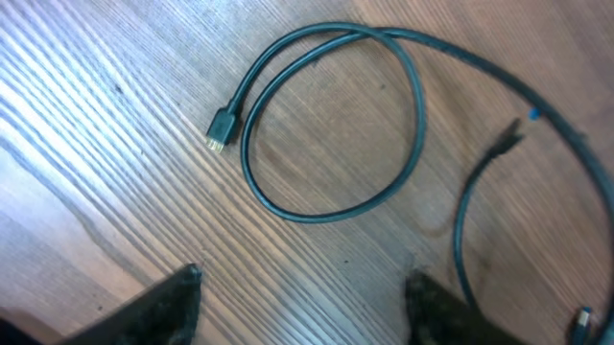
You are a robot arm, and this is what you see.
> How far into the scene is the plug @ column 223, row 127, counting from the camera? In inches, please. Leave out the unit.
7.9
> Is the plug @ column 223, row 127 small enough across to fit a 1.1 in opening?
yes
